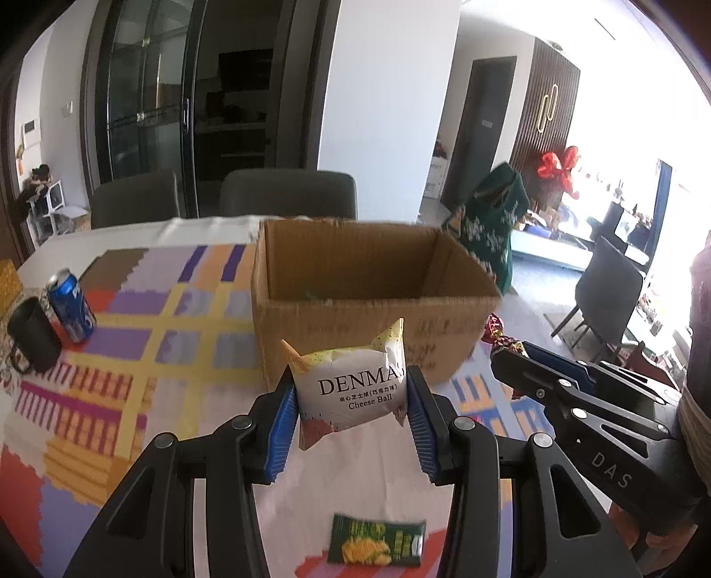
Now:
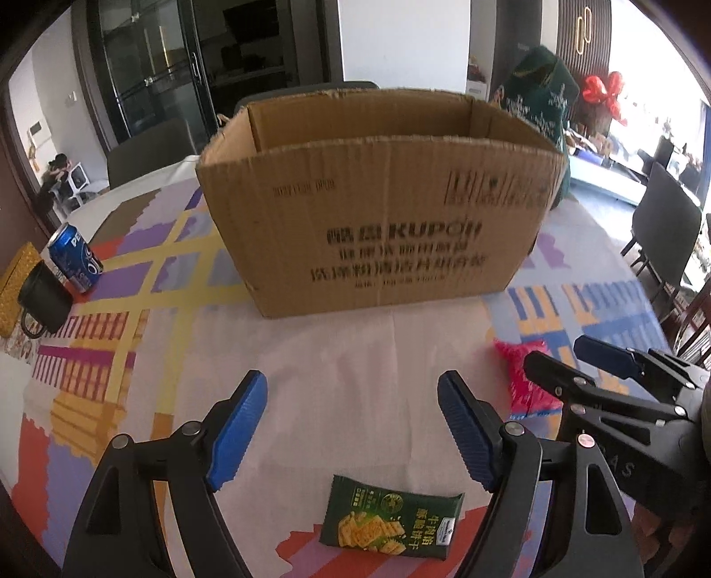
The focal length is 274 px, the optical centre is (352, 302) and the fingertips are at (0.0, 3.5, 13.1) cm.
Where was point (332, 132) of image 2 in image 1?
[328, 254]
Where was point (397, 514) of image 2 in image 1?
[382, 536]
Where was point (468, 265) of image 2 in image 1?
[424, 368]
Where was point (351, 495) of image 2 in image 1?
[348, 527]
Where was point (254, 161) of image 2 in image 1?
[300, 310]
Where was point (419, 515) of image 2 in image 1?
[398, 535]
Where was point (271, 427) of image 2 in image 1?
[283, 483]
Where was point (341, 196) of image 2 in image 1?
[351, 335]
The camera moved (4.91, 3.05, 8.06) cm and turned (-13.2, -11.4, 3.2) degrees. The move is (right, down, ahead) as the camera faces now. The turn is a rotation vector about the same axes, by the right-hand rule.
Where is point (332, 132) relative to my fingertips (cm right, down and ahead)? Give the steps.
Match in image 1: (328, 254)
Lens distortion: too large to triangulate
Depth ≈ 22.9 cm
Right of the camera ≈ -1.9 cm
Down from the camera ≈ -16.6 cm
From the fingertips = (right, down, depth) − fingertips = (-1.9, -16.6, 22.9) − (0.0, 3.5, 13.1) = (-1.9, -20.1, 9.8) cm
Would the fingertips close on that exact spot? no
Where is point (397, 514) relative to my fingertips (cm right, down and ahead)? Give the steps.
Match in image 1: (382, 536)
Lens distortion: too large to triangulate
Depth ≈ 13.2 cm
Right of the camera ≈ 2.9 cm
Down from the camera ≈ 13.4 cm
From the fingertips = (right, down, depth) − fingertips = (2.9, 13.4, 13.2) − (0.0, 3.5, 13.1) = (2.9, 9.9, 0.1) cm
Would the fingertips close on that exact spot? no
